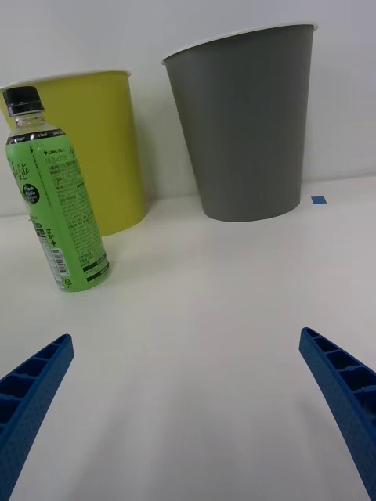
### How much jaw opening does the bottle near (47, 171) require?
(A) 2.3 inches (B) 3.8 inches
A

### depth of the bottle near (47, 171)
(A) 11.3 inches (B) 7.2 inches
A

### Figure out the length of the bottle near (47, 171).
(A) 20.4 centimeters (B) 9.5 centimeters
A

